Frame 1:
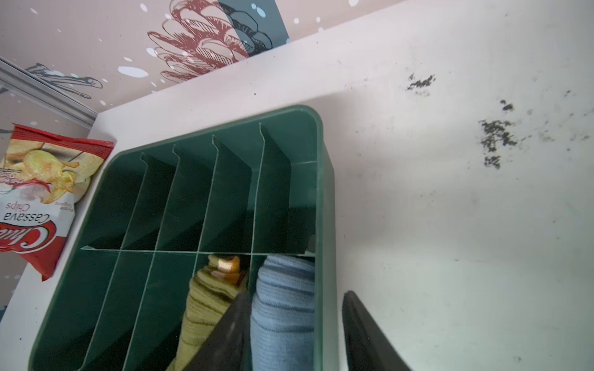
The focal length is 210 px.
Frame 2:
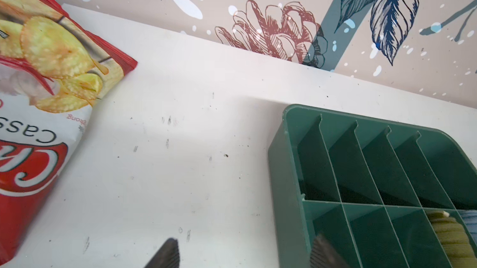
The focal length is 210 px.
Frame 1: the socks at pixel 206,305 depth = 149 millimetres
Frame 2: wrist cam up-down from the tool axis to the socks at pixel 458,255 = Down: 140 millimetres
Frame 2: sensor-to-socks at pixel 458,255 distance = 237 millimetres
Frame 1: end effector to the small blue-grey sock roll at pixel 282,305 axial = 28 millimetres
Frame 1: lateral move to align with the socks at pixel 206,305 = Left: 63 millimetres
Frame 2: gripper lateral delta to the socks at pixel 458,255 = Right: 239 millimetres
